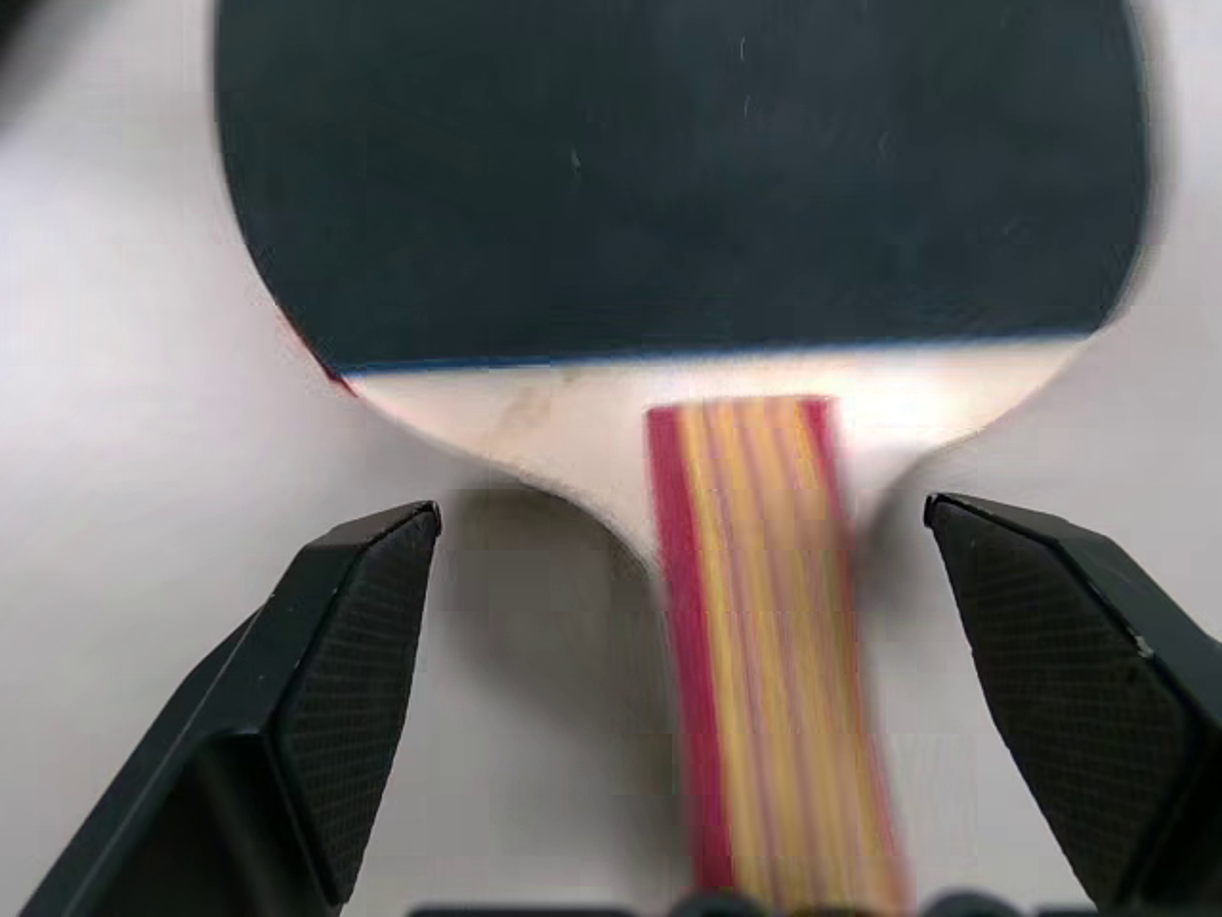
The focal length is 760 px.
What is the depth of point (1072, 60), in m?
0.122
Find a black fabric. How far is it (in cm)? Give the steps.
Pixel: (944, 180)
Edge pixels: (230, 185), (1146, 185)
Size in pixels = 1146 - 230 = 916 px
Real size ≈ 14.1 cm
Distance from the camera = focal length · real size / size in pixels = 760 · 14.1 / 916 = 11.7 cm
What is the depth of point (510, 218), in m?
0.111
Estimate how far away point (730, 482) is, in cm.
10.3
